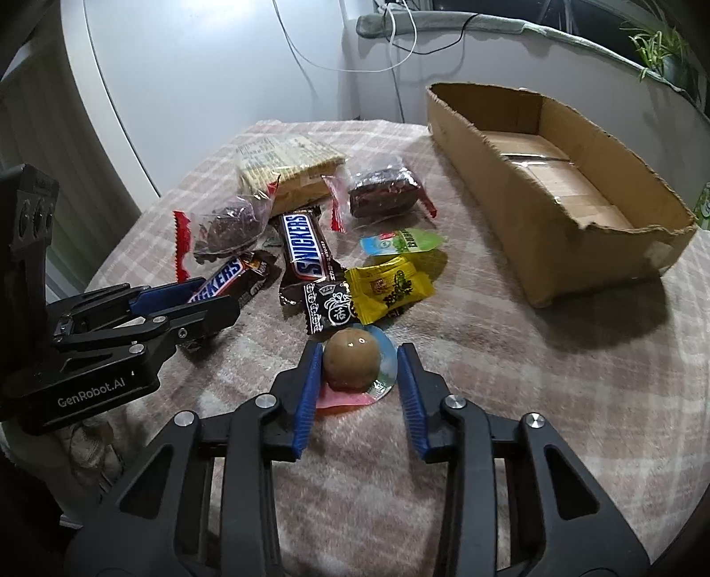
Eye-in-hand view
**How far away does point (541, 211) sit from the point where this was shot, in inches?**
3.8 in

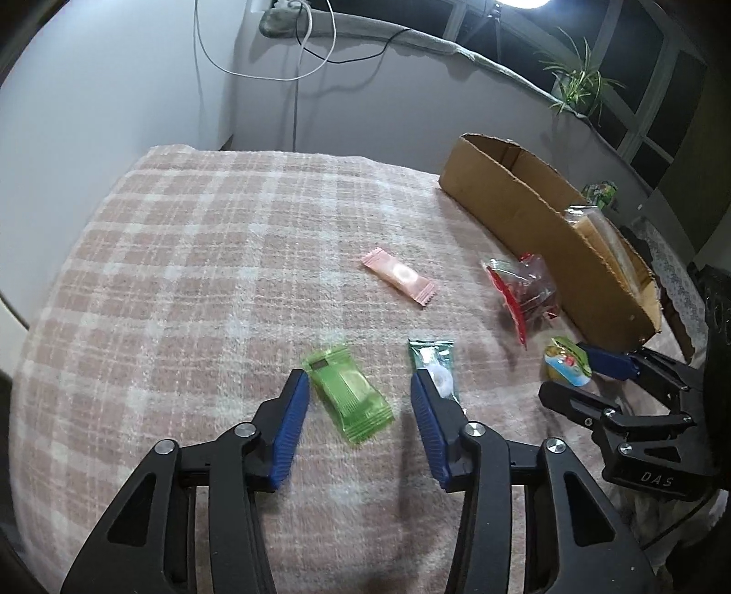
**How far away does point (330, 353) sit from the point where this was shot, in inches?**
5.1 in

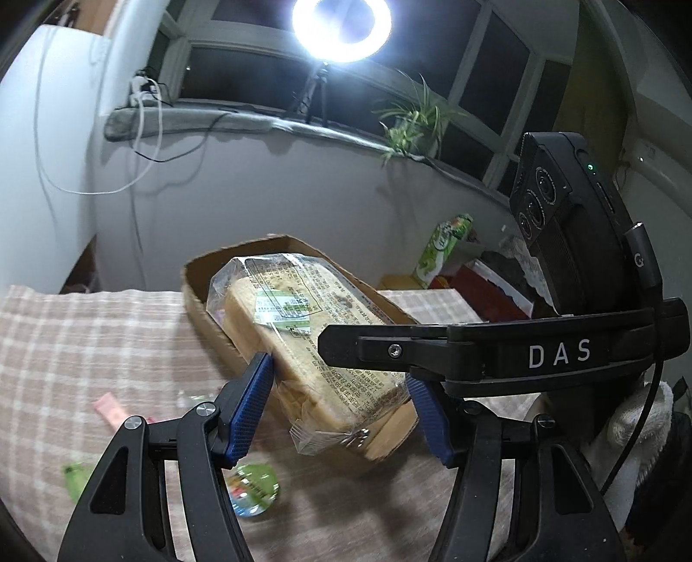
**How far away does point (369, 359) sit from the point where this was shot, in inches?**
4.0 in

